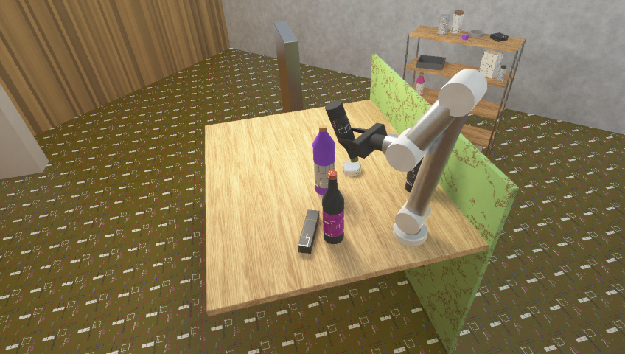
estimated 3D distance, the box at x=309, y=231 to the can at x=351, y=168: 42 cm
greater camera distance (the bottle at x=341, y=126, the can at x=351, y=168): the can
the box at x=309, y=231 camera distance: 133 cm
the spot at pixel x=136, y=303–the bottle at x=341, y=126 distance: 167 cm
